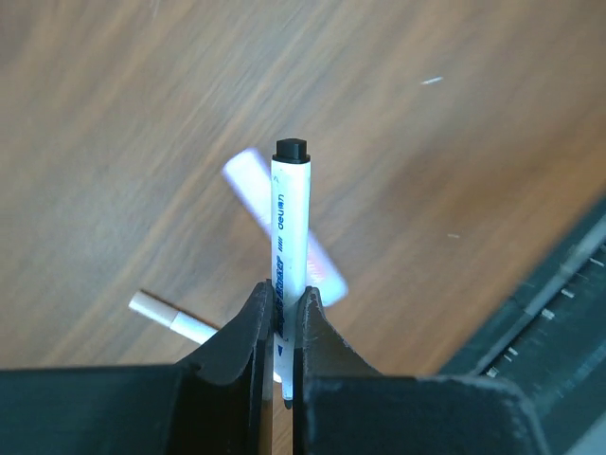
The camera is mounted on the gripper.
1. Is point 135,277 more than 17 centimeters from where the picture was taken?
yes
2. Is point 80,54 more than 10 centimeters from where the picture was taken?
yes
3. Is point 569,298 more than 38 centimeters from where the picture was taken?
no
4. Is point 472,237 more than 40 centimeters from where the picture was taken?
no
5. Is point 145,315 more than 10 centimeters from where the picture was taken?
yes
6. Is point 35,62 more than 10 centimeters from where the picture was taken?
yes
